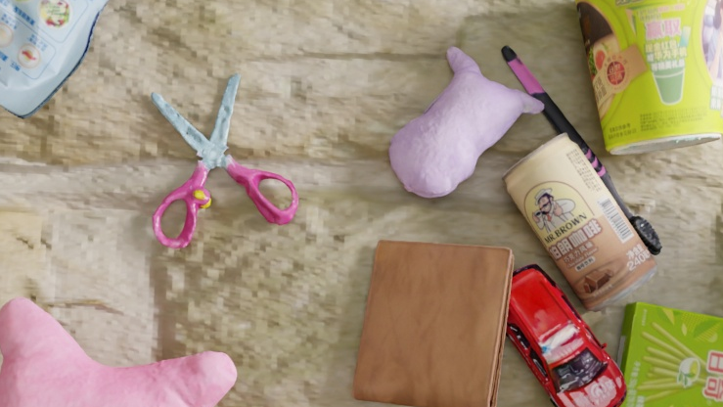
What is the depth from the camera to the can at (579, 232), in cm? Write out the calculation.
Edges: (532, 151), (628, 294)
Physical size across the line of sight: about 12.0 cm
Size in pixels = sqrt((628 - 532)^2 + (294 - 151)^2) = 172 px
Focal length: about 900 px
Distance from the camera = focal length * physical size / size in pixels = 900 * 12.0 / 172 = 62.8 cm
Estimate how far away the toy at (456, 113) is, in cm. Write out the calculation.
Edges: (493, 81), (418, 196)
Physical size across the line of sight: about 9.6 cm
Size in pixels = sqrt((493 - 418)^2 + (196 - 81)^2) = 137 px
Distance from the camera = focal length * physical size / size in pixels = 900 * 9.6 / 137 = 63.1 cm
